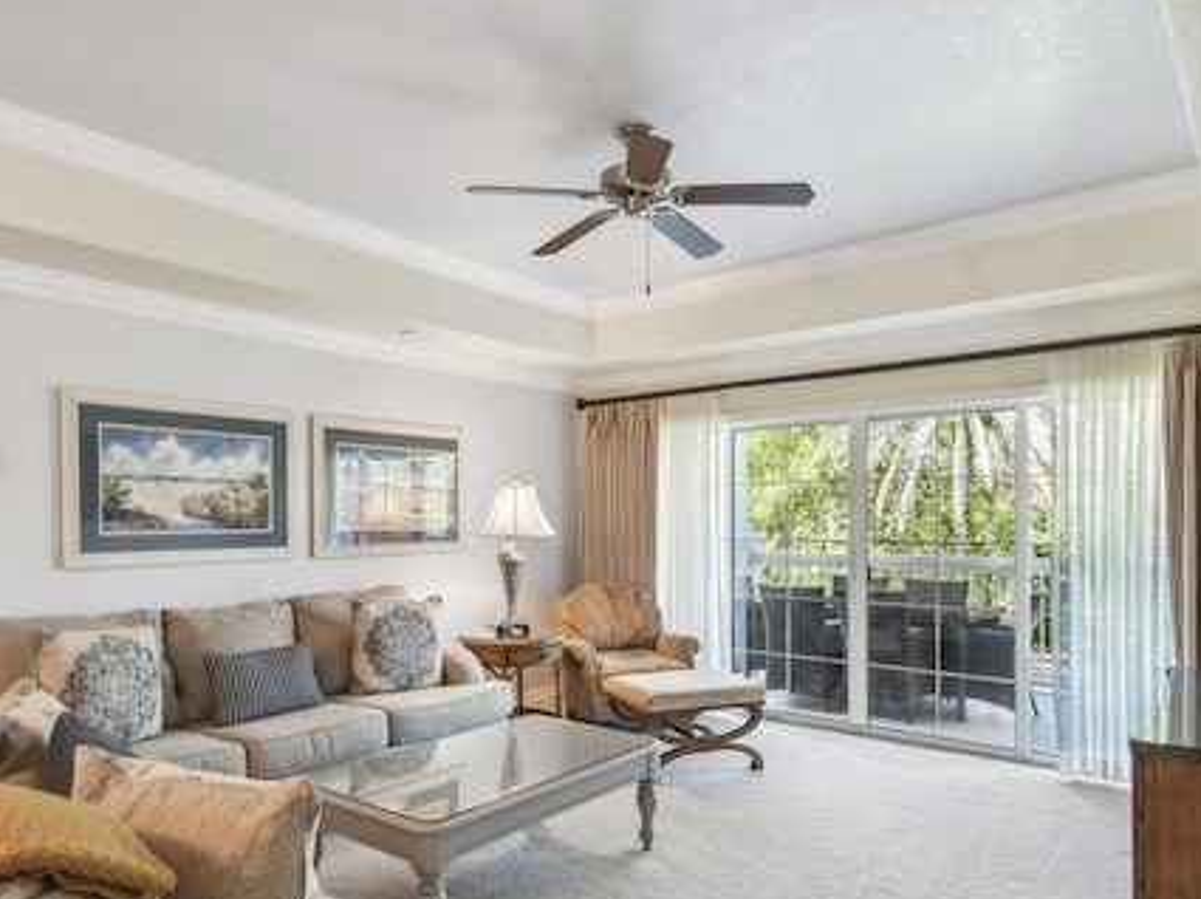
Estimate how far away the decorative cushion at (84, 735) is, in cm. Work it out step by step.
Endpoints: (58, 715), (129, 756)
True size ≈ 20.4 cm
Size in pixels = √((129 − 58)² + (756 − 715)²) = 82 px
Focal length ≈ 850 px
Distance = focal length × true size / size in pixels = 850 × 20.4 / 82 = 211.5 cm
